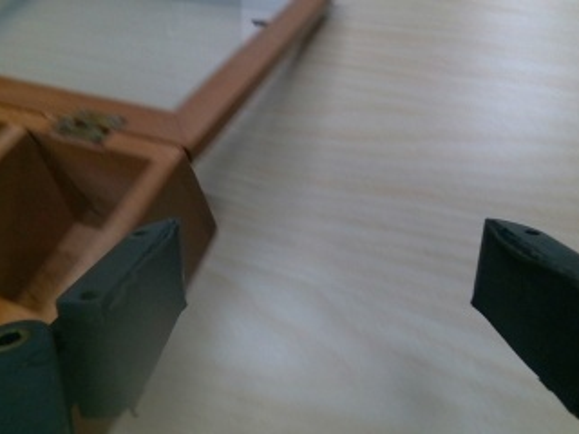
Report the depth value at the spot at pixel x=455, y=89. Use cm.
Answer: 21.3 cm
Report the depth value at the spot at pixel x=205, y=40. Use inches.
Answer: 10.1 in
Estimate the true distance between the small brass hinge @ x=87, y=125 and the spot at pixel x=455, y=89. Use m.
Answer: 0.182 m
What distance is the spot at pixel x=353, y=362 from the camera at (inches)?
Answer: 5.5 in
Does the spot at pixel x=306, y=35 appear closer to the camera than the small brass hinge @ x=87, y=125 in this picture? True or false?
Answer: false
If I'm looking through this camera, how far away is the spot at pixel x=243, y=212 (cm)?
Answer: 18.0 cm
